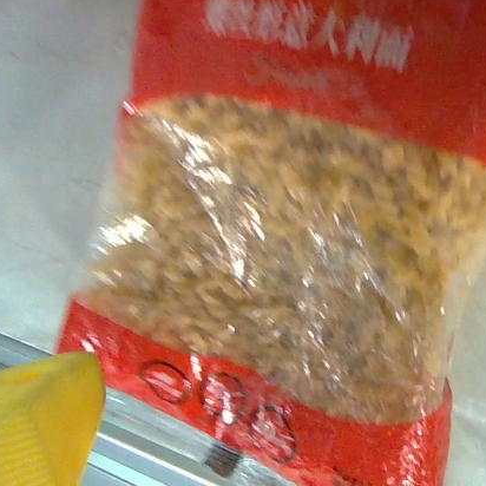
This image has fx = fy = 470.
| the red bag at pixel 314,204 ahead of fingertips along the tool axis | 7.5 cm. |
